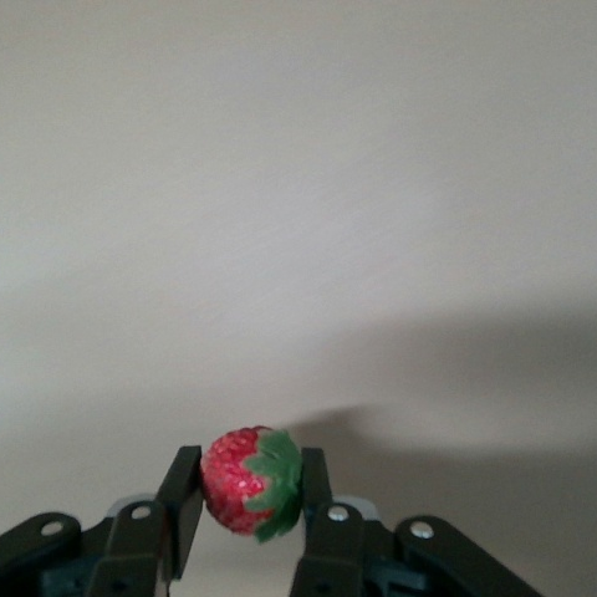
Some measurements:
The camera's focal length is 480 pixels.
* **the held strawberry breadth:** 27 millimetres
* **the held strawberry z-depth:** 124 millimetres
